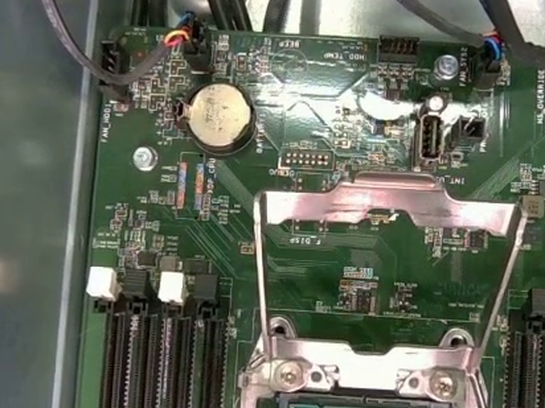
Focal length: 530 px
The distance from the camera to the surface at (62, 292) is 16.4cm.
In camera coordinates, the surface at (402, 93) has a depth of 16.8cm.
The depth of the surface at (208, 101) is 17.0cm.
The vector from the surface at (62, 292) to the surface at (402, 93) has a length of 12.2cm.
The distance between the lens and the surface at (238, 103) is 16.8cm.
From the look of it, the surface at (23, 192) is 14.6cm from the camera.
